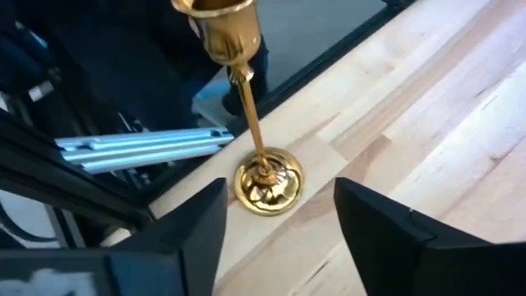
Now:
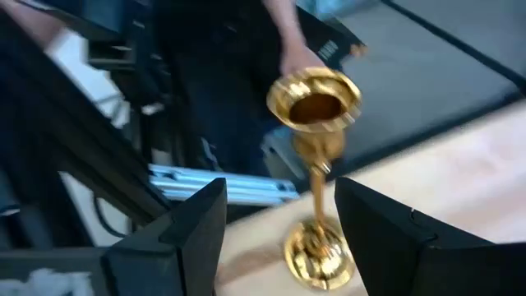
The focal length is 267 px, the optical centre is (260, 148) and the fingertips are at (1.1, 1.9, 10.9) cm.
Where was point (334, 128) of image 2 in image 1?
[240, 6]
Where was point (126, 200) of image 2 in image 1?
[37, 184]
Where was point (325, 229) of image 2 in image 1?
[268, 159]
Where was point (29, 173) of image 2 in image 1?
out of view
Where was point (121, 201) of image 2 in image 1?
[29, 186]
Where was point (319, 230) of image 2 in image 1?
[263, 162]
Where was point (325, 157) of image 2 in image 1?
[245, 62]
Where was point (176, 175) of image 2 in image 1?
[92, 145]
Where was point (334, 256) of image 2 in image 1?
[282, 181]
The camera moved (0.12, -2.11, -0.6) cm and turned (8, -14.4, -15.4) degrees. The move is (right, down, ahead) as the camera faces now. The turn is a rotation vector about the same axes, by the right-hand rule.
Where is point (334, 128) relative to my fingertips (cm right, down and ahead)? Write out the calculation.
Same point in image 1: (240, 6)
Lens distortion: small
Corrected for the turn = (240, 6) rotated by (-8, 14.4, 15.4) degrees = (339, 56)
Shift in y = 56 - 128 = -72 px
Pixels from centre = 56 - 148 = -92 px
Depth = (focal length * move down - pixels from centre * move ahead) / shift = (267 * (-2.11) - (-92) * (-0.6)) / (-72) = (-563.37 - 55.2) / (-72) = -618.57 / (-72) = 8.6 cm
Right of the camera = (x - centre x) * depth / focal length = (334 - 260) * 8.6 / 267 = 2.4 cm
Down from the camera = (y - centre y) * depth / focal length = (128 - 148) * 8.6 / 267 = -0.6 cm
Offset = (right, down, depth) - fingertips = (2.4, -0.6, 8.6) - (1.1, 1.9, 10.9) = (1.3, -2.5, -2.3) cm
Between the fingers? no
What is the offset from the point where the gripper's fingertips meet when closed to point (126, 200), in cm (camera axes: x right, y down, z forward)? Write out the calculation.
Same point in image 1: (37, 184)
Lens distortion: small
Corrected for the turn = (37, 184) rotated by (-8, 14.4, 15.4) degrees = (125, 170)
Shift in y = 170 - 200 = -30 px
Pixels from centre = 170 - 148 = 22 px
Depth = (focal length * move down - pixels from centre * move ahead) / shift = (267 * (-2.11) - 22 * (-0.6)) / (-30) = (-563.37 - (-13.2)) / (-30) = -550.17 / (-30) = 18.3 cm
Right of the camera = (x - centre x) * depth / focal length = (126 - 260) * 18.3 / 267 = -9.2 cm
Down from the camera = (y - centre y) * depth / focal length = (200 - 148) * 18.3 / 267 = 3.6 cm
Offset = (right, down, depth) - fingertips = (-9.2, 3.6, 18.3) - (1.1, 1.9, 10.9) = (-10.3, 1.7, 7.4) cm
Between the fingers? no
